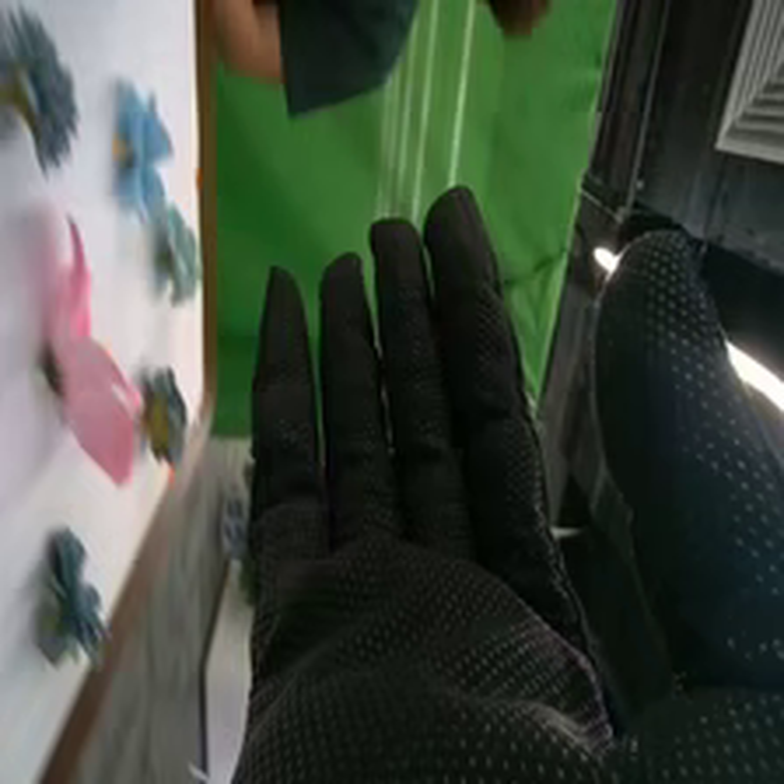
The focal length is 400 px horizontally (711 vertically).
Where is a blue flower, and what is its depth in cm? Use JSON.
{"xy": [141, 141], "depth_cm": 24.7}
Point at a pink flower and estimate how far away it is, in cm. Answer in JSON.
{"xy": [103, 407], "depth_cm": 19.9}
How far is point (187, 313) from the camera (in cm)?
37.7
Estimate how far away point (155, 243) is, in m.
0.31
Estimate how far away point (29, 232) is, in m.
0.19
